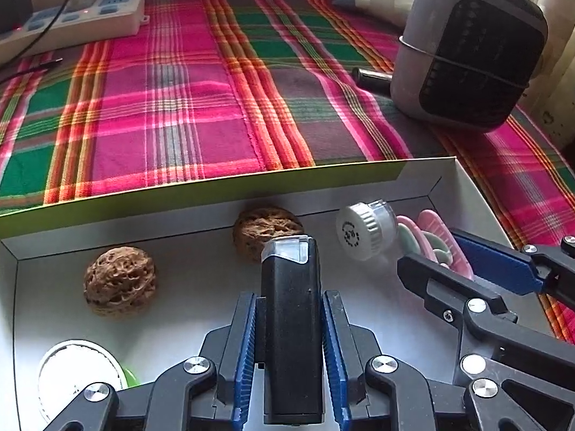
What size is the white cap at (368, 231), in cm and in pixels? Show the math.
Real size ≈ 2.5 cm
Edges: (358, 202), (376, 255)
Size in pixels = √((376 − 358)² + (255 − 202)²) = 56 px
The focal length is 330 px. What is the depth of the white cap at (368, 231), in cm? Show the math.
Distance = focal length × real size / size in pixels = 330 × 2.5 / 56 = 14.7 cm
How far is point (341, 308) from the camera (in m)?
0.107
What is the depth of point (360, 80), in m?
0.259
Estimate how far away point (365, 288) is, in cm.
15.2
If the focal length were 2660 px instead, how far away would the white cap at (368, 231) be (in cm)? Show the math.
Distance = focal length × real size / size in pixels = 2660 × 2.5 / 56 = 118.8 cm
